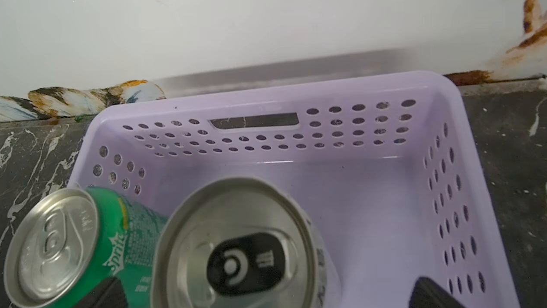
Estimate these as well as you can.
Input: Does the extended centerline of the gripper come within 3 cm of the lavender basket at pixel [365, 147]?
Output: No
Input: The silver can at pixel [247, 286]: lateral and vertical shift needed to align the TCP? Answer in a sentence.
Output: Translate 0.7 cm to the left and 0.8 cm up.
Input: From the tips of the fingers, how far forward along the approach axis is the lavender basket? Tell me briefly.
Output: Still 13.6 cm.
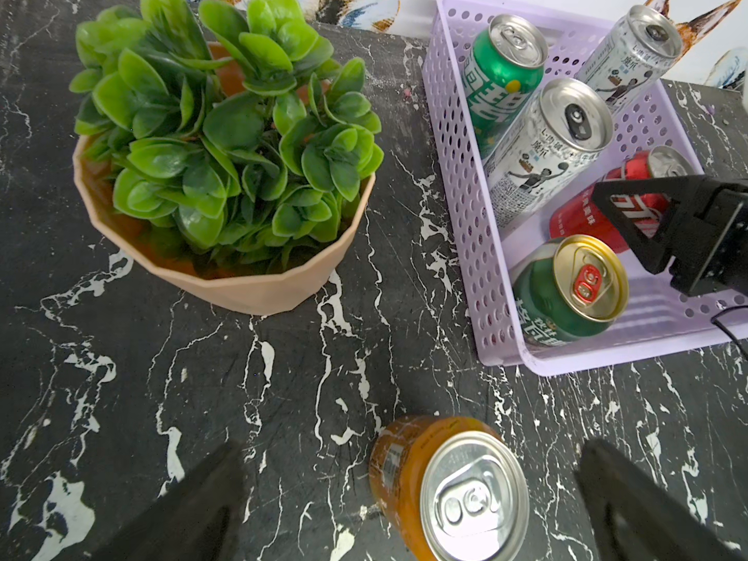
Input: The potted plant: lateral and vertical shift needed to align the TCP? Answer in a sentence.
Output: Translate 8.2 cm to the left and 5.7 cm up.
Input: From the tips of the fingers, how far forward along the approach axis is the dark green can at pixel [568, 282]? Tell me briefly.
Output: Still 12.6 cm.
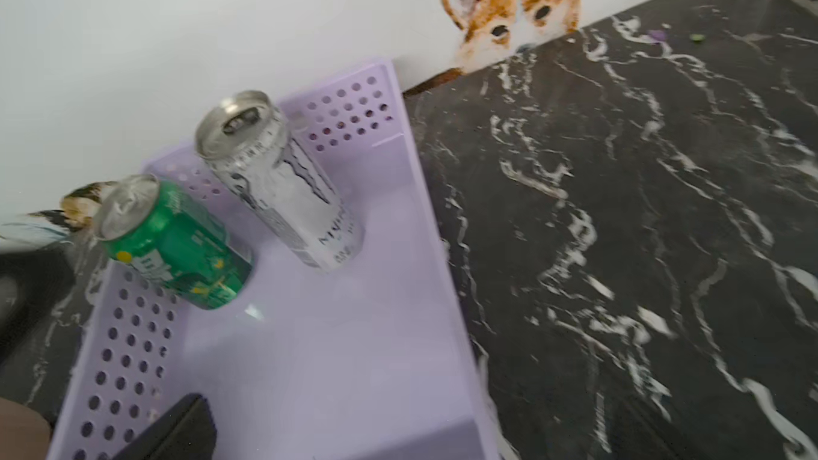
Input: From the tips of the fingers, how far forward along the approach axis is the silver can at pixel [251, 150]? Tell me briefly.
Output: Still 16.0 cm.
